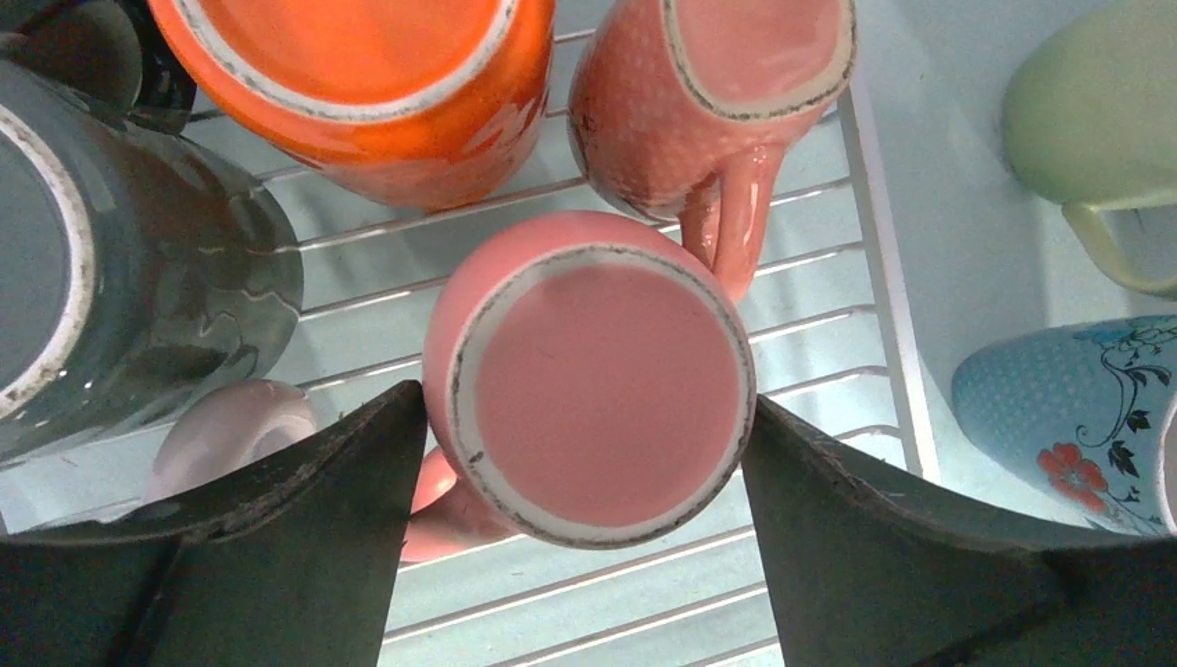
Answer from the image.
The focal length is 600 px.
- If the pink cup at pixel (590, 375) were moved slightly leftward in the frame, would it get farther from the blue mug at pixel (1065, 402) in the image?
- Yes
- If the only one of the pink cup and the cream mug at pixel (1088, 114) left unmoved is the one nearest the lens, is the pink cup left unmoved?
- Yes
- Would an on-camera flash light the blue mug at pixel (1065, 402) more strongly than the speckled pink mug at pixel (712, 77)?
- No
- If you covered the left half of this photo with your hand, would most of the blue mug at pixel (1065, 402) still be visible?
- Yes
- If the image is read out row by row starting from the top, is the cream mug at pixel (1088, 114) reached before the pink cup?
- Yes
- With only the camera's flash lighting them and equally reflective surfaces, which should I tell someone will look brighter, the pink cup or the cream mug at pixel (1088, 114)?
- The pink cup
